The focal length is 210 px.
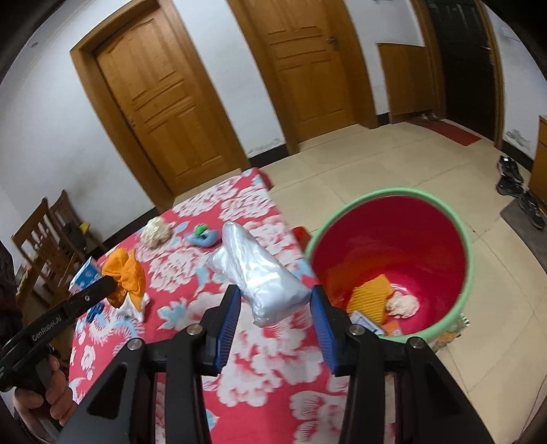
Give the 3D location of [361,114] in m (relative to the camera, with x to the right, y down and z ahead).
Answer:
(0.885, -1.250, 1.737)

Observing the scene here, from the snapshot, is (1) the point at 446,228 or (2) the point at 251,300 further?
(1) the point at 446,228

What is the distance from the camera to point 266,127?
157.6cm

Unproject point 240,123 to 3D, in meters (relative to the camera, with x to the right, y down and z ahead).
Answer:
(-0.271, -0.921, 1.499)

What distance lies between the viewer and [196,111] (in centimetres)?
151.1

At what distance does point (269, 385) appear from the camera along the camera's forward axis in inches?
6.09

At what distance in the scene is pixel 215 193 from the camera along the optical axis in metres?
0.46

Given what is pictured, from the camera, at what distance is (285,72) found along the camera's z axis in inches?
56.71

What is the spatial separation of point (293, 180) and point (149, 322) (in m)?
1.36

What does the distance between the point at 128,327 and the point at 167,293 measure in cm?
10.1

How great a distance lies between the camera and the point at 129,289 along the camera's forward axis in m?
0.15

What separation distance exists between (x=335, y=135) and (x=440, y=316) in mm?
1940

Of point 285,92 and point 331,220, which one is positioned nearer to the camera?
point 331,220

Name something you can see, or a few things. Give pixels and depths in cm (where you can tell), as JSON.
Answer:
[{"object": "crumpled paper", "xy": [403, 304], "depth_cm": 36.6}, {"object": "clear plastic bag", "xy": [260, 273]}, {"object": "orange bag", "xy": [125, 273], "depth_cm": 15.7}]

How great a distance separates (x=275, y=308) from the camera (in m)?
0.10

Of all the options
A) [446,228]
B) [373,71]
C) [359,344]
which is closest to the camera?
[359,344]

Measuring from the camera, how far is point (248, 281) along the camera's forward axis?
0.363ft

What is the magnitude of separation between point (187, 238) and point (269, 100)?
1.55 meters
